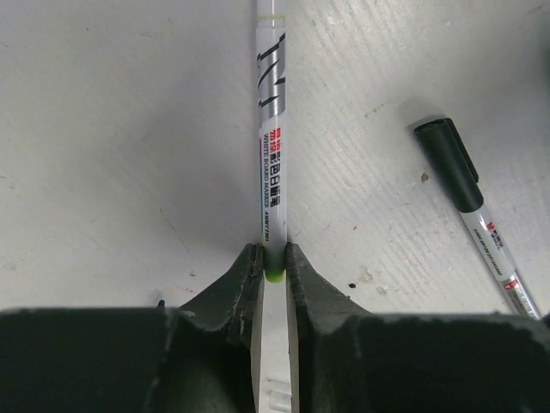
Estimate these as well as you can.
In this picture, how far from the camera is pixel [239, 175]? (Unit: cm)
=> 13.4 cm
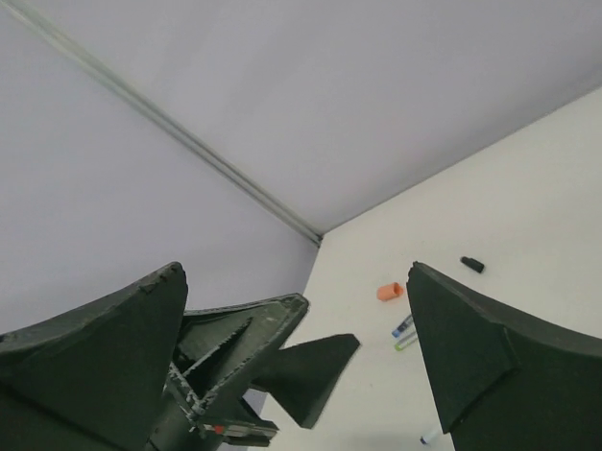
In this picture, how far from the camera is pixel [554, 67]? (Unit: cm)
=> 57.6 cm
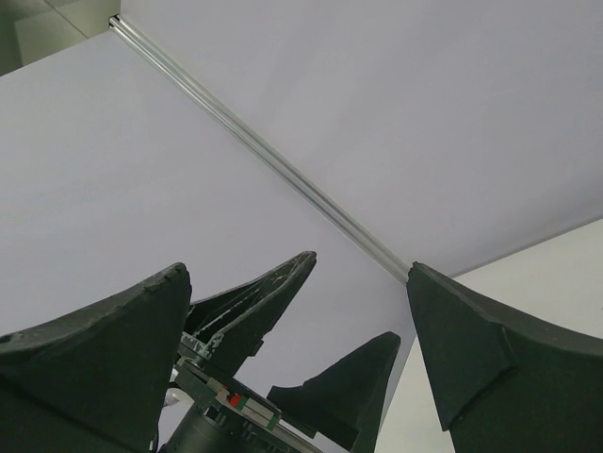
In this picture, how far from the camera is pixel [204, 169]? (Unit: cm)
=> 78.4 cm
